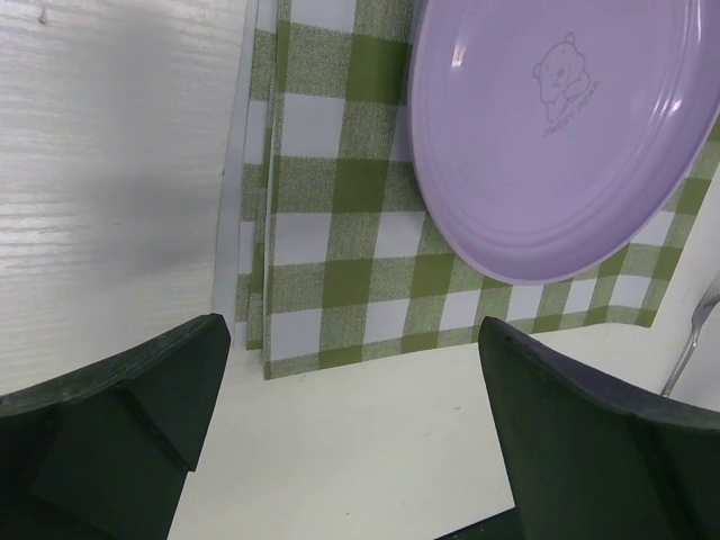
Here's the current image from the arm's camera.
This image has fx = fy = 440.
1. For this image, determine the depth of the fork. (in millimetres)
430
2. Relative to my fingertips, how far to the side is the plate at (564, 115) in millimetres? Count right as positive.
106
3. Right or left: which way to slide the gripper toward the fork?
right
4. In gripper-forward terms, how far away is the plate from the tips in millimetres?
125
